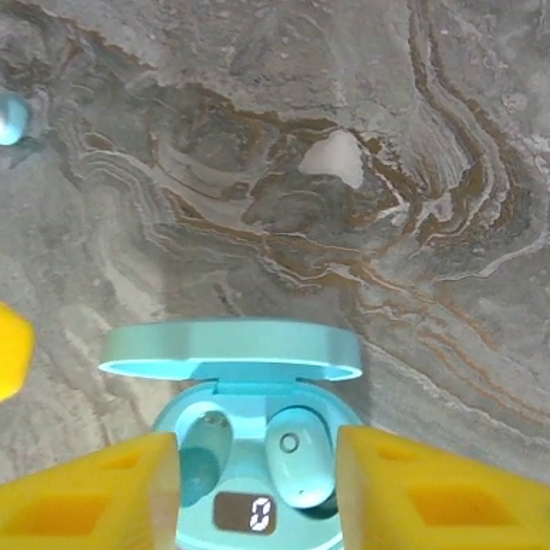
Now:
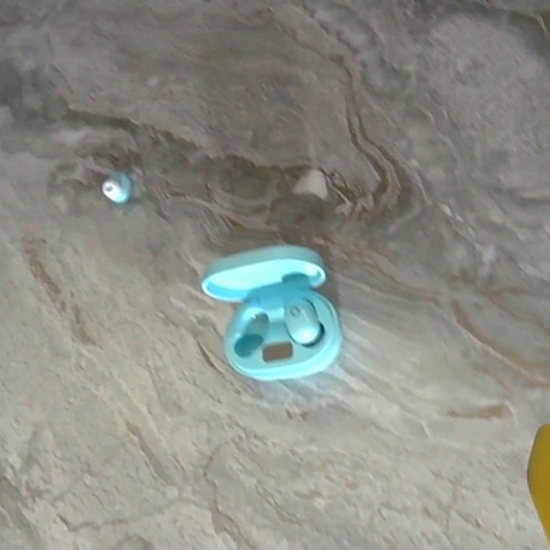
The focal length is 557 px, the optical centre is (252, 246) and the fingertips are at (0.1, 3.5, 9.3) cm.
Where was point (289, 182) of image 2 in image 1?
[293, 148]
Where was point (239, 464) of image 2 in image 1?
out of view
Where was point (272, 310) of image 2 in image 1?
[241, 415]
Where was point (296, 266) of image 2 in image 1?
[304, 352]
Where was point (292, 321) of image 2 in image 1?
[280, 458]
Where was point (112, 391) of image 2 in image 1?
out of view
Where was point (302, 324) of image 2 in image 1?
[300, 472]
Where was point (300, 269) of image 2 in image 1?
[311, 358]
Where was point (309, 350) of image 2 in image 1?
[308, 521]
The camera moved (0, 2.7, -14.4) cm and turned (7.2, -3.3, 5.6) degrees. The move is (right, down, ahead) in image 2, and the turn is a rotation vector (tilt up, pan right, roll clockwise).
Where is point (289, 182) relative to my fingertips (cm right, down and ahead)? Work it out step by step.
Same point in image 1: (293, 148)
Lens distortion: small
With the camera's turn undone = (293, 148) rotated by (-7.2, 3.3, -5.6) degrees = (318, 213)
Disparity in y = 213 - 182 = 31 px
Pixels from centre = 213 - 246 = -33 px
Depth = (focal length * move down - pixels from centre * move ahead) / disparity = (557 * 2.7 - (-33) * (-14.4)) / 31 = (1503.9 - 475.2) / 31 = 1028.7 / 31 = 33.2 cm
Right of the camera = (x - centre x) * depth / focal length = (289 - 252) * 33.2 / 557 = 2.2 cm
Down from the camera = (y - centre y) * depth / focal length = (182 - 246) * 33.2 / 557 = -3.8 cm
Offset = (right, down, depth) - fingertips = (2.2, -3.8, 33.2) - (0.1, 3.5, 9.3) = (2.1, -7.3, 23.9) cm
If I closed now, would that point be between the fingertips? no
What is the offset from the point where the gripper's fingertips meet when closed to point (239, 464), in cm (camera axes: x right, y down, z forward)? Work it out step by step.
Same point in image 1: out of view, so can't triangulate
Estimated depth ~ 26.7 cm
Right of the camera = (x - centre x) * depth / focal length = (239 - 252) * 26.7 / 557 = -0.6 cm
Down from the camera = (y - centre y) * depth / focal length = (464 - 246) * 26.7 / 557 = 10.4 cm
Offset = (right, down, depth) - fingertips = (-0.6, 10.4, 26.7) - (0.1, 3.5, 9.3) = (-0.7, 6.9, 17.4) cm
If I closed now, would that point be between the fingertips? no
